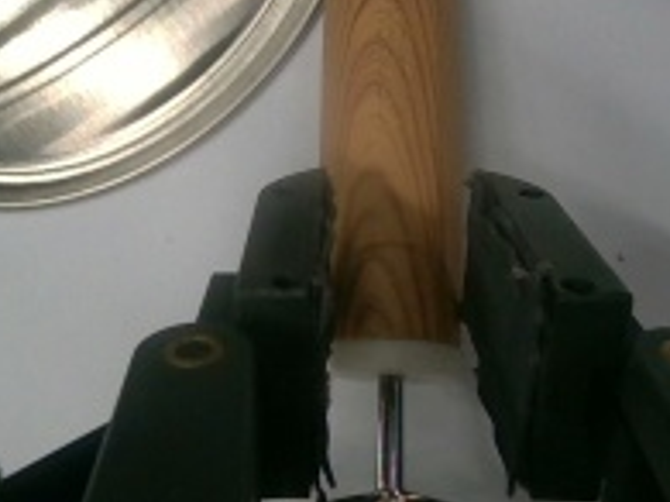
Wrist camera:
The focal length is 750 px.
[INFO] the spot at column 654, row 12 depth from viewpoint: 5.2 in
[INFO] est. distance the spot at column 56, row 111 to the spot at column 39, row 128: 0.2 in
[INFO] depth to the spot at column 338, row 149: 4.1 in
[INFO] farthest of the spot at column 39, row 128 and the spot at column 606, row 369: the spot at column 39, row 128
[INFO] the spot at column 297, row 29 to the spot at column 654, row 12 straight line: 2.6 in
